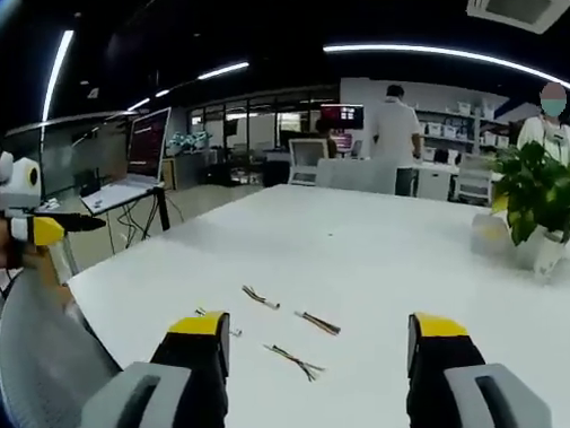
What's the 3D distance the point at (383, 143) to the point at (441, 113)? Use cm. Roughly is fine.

324 cm

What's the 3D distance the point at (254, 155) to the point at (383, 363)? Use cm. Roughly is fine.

545 cm

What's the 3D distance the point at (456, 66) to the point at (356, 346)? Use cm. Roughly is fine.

574 cm

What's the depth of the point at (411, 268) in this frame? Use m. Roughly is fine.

0.47 m

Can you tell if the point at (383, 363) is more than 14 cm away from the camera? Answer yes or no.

Yes

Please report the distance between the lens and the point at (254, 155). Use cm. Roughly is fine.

541 cm

